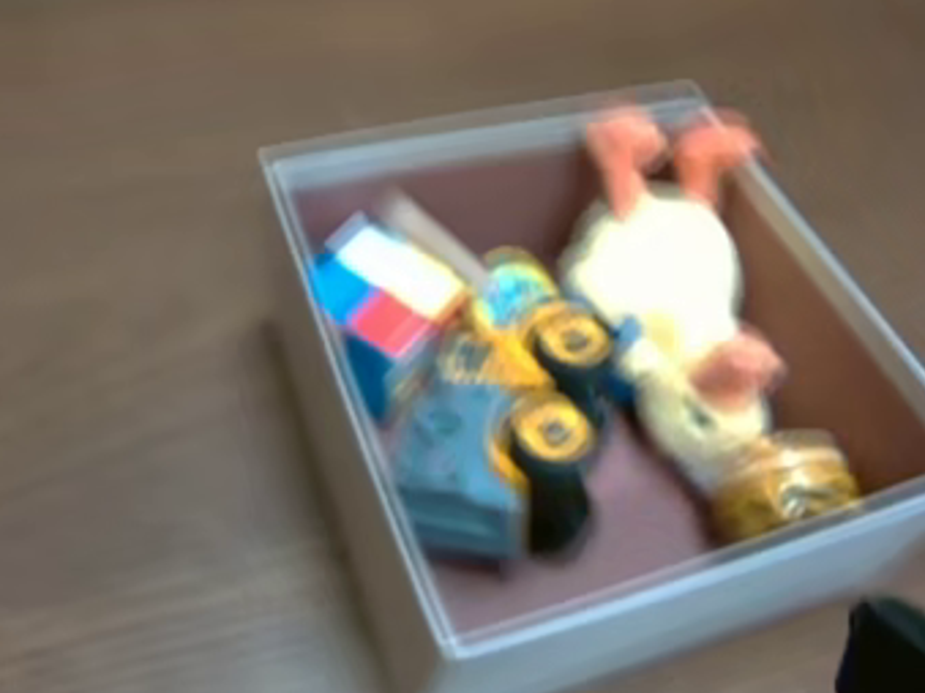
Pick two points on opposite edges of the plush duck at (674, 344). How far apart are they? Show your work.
Physical size ≈ 14.4 cm
Edges: (650, 117), (689, 475)
Size in pixels = √((689 - 650)² + (475 - 117)²) = 360 px
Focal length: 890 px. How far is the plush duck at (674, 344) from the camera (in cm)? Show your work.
Depth = focal length · physical size / size in pixels = 890 · 14.4 / 360 = 35.6 cm
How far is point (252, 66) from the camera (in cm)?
51.1
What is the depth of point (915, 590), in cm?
34.9
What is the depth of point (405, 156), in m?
0.347
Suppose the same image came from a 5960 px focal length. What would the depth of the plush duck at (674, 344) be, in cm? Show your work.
Depth = focal length · physical size / size in pixels = 5960 · 14.4 / 360 = 238.4 cm
